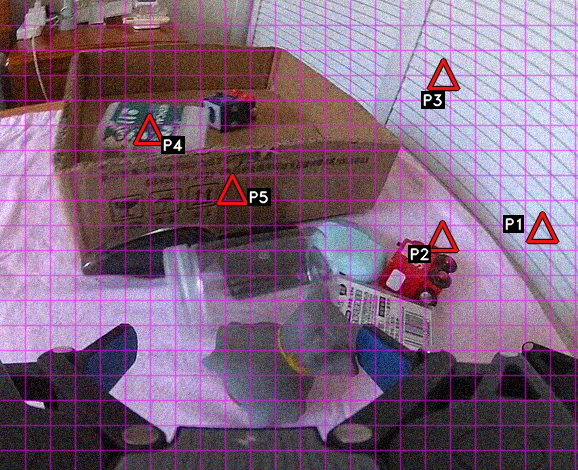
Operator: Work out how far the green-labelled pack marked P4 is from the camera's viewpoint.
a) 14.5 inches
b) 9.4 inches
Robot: b
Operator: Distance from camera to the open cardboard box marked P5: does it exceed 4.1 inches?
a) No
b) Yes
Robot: b
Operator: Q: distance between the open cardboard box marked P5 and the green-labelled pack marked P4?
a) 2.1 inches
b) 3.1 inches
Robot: b
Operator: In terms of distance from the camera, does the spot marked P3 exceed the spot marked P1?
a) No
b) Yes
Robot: b
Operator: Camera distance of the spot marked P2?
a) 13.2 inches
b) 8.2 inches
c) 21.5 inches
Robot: a
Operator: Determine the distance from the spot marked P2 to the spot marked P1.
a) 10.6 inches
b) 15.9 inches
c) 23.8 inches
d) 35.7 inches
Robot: a
